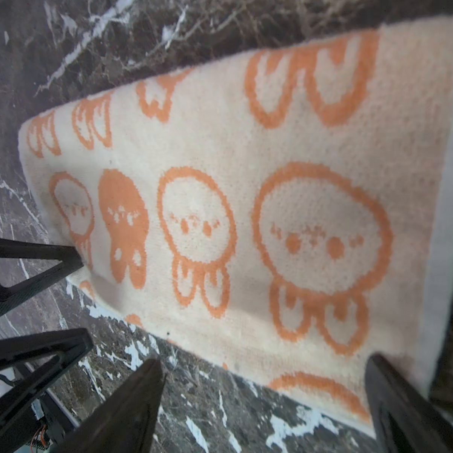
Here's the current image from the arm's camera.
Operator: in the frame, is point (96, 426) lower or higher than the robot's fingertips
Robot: Point (96, 426) is lower in the frame.
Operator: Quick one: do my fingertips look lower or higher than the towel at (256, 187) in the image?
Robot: The fingertips are lower in the image.
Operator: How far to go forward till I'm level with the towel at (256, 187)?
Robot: 36 millimetres in the pointing direction.
